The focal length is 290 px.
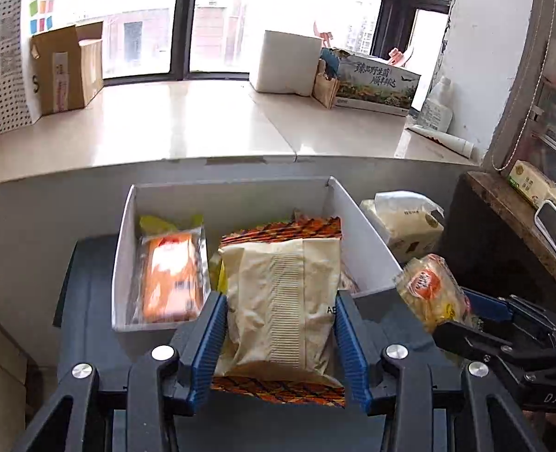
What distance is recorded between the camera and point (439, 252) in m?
0.822

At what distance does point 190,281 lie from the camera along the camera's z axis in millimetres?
272

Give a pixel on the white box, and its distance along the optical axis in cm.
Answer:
[123, 256], 25.7 cm

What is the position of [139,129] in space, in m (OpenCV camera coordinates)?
(-0.248, -0.173, 0.447)

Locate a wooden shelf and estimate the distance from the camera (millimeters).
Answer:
(513,219), 472 millimeters

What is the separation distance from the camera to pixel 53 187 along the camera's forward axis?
325 millimetres

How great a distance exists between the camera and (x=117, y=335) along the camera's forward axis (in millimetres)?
190

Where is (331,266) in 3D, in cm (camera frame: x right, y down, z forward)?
(2.3, 1.8, 12.3)

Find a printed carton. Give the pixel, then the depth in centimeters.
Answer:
[378, 82], 70.3 centimeters

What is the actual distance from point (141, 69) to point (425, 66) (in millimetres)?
935

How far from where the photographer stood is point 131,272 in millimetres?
276

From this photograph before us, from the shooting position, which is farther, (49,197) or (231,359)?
(49,197)

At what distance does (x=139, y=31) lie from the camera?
64.0 cm

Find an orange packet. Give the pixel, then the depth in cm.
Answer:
(170,279), 27.1 cm

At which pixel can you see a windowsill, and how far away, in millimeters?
[174,126], 470 millimeters

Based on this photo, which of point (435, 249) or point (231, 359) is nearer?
point (231, 359)

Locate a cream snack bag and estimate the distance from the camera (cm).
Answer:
(281, 307), 11.2 cm

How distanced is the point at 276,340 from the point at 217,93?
69.3cm

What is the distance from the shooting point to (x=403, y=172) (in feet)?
1.754

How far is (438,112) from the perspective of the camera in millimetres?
670

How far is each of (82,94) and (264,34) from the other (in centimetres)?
47.2

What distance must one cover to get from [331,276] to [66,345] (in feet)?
1.141

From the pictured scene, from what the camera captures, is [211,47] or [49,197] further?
[211,47]
